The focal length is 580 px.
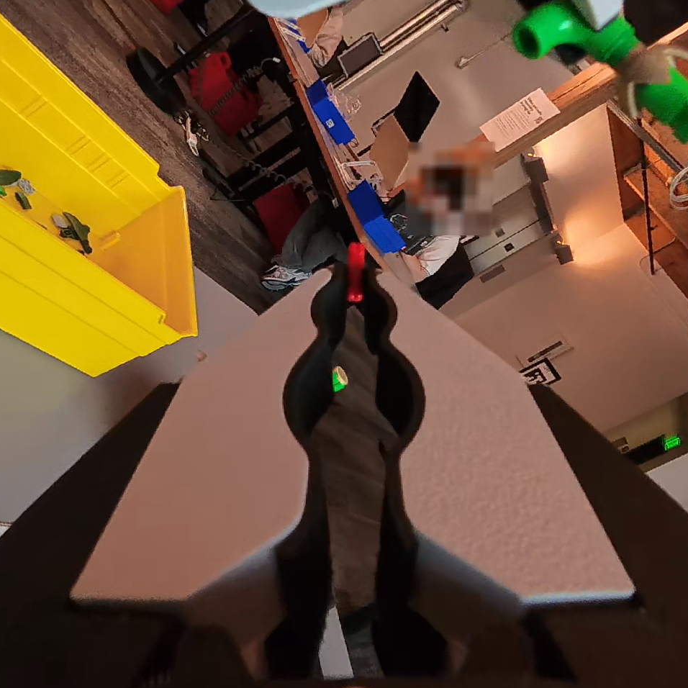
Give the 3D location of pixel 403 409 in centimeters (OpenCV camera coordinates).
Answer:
(1.1, 1.2, 10.3)

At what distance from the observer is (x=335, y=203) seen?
2.56 meters

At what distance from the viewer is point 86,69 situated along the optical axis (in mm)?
2552

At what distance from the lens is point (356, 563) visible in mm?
2458

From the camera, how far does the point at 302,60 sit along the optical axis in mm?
3674

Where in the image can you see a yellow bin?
(121, 267)

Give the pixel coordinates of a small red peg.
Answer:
(355, 270)

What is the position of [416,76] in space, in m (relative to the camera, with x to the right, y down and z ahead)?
(0.321, -1.167, 2.474)

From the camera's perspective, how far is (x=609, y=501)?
75mm

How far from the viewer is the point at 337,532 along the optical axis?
245.5cm

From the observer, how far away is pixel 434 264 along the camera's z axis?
2862 millimetres

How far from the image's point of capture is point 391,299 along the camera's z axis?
11.7cm
